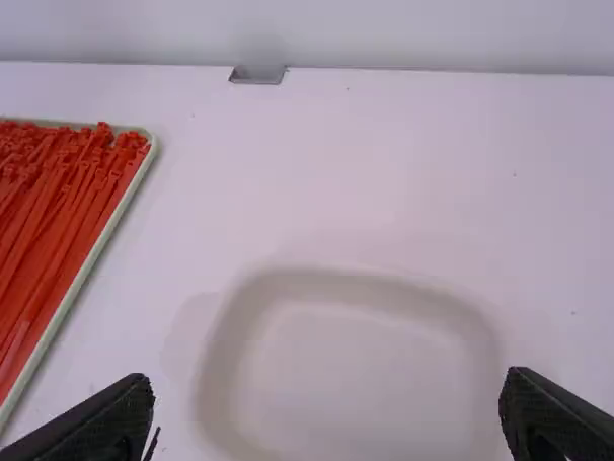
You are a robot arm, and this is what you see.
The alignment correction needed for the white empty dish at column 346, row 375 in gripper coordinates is 1.3cm to the right and 12.4cm down.
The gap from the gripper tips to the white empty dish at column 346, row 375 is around 18.4cm.
